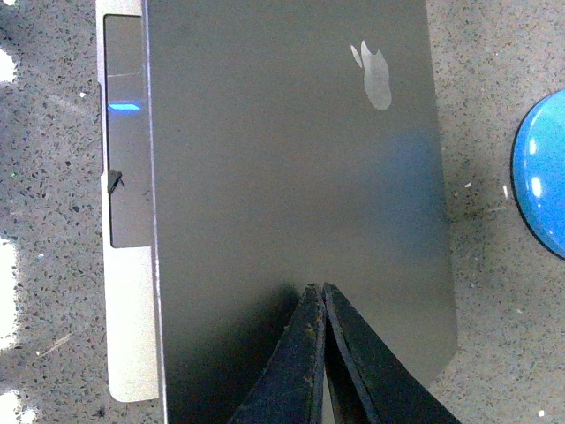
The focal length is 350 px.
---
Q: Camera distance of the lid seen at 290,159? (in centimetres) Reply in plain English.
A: About 10.6 cm from the camera.
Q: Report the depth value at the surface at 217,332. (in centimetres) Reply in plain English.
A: The camera is 8.5 cm from the surface at 217,332.
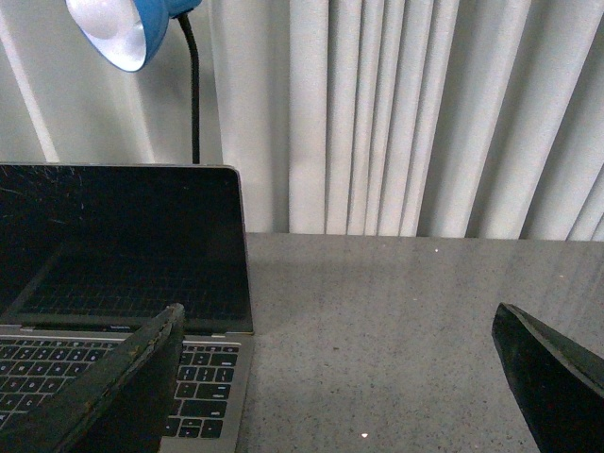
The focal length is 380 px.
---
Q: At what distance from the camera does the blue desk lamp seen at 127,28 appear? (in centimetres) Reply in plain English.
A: It's about 35.3 cm away.
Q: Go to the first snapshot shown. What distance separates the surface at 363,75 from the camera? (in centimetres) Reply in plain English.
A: Around 14.5 cm.
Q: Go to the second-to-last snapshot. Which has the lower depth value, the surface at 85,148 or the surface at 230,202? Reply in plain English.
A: Closer: the surface at 230,202
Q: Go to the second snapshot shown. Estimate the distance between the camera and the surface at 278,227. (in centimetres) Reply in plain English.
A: About 65.9 cm.
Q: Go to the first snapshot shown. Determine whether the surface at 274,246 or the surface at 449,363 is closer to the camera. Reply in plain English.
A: It looks like the surface at 274,246 is nearer.
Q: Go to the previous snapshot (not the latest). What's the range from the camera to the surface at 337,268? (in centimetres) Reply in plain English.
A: The camera is 11.8 cm from the surface at 337,268.
